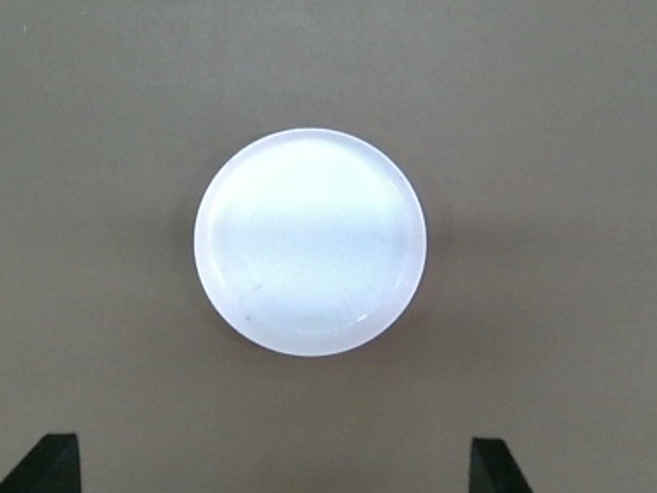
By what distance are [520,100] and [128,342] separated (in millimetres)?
382

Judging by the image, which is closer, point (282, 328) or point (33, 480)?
point (33, 480)

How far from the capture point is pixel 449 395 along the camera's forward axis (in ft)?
1.893

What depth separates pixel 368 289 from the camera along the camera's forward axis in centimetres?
55.7

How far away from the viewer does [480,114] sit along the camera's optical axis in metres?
0.533

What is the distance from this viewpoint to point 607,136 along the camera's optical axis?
0.537 m

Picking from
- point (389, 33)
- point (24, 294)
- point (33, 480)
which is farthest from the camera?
point (24, 294)

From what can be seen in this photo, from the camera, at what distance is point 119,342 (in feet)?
1.856

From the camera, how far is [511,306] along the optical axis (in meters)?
0.563

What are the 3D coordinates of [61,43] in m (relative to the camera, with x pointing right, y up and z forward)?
(-0.213, 0.162, 0.519)

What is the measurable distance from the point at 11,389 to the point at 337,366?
0.920ft

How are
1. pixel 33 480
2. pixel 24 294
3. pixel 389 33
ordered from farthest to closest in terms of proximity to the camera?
pixel 24 294, pixel 389 33, pixel 33 480

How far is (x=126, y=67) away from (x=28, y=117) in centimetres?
9.0

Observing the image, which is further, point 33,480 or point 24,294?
point 24,294

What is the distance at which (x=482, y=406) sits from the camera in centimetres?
57.9

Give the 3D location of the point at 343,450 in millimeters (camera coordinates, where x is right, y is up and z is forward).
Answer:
(12, -177, 585)

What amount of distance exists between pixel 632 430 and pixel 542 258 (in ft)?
0.573

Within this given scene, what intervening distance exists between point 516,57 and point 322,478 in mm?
392

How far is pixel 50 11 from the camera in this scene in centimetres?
51.4

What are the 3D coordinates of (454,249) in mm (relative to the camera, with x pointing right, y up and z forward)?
(104, -2, 553)

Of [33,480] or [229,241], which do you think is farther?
[229,241]

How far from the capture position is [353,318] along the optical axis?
55.9 centimetres

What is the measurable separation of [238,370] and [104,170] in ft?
0.657
